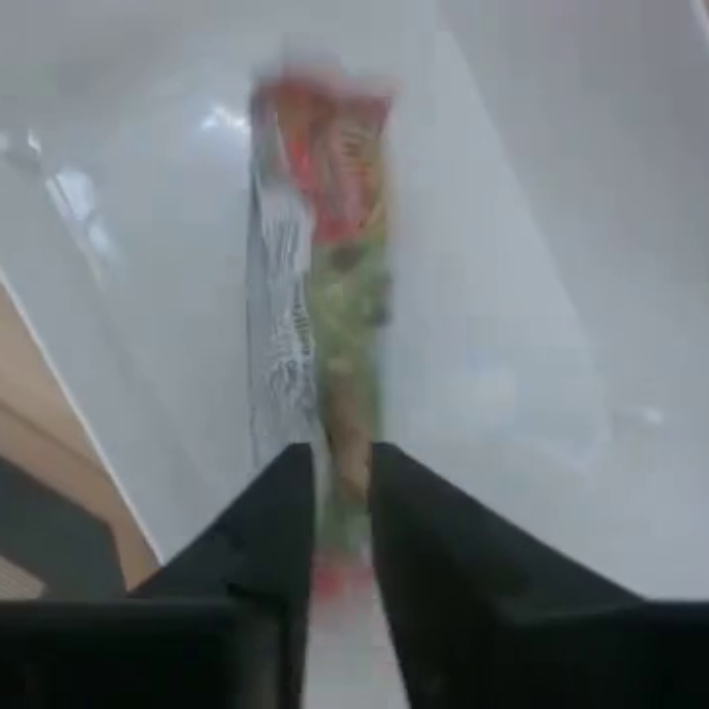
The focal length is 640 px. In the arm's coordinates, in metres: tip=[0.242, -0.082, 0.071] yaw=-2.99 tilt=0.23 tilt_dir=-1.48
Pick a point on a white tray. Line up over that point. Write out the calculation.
White tray: at (672, 296)
Spot straight below the gripper: (311, 385)
Gap right in the image: about 0.080 m
Gap up in the image: about 0.029 m
Image right, in the arm's axes = (cos(yaw), sin(yaw)) = (cos(-2.99), sin(-2.99)) = (-0.989, -0.151)
Image up, in the arm's axes = (-sin(yaw), cos(yaw)) = (0.151, -0.989)
Move = gap right * image right + gap up * image up = 0.080 * (-0.989, -0.151) + 0.029 * (0.151, -0.989) = (-0.075, -0.041) m
Goal = tip + move = (0.242, -0.082) + (-0.075, -0.041) = (0.167, -0.123) m
Distance to move = sqrt((-0.075)^2 + (-0.041)^2) = 0.085 m
Lined up before moving (within 0.02 m)? 0.085 >= 0.02, so no
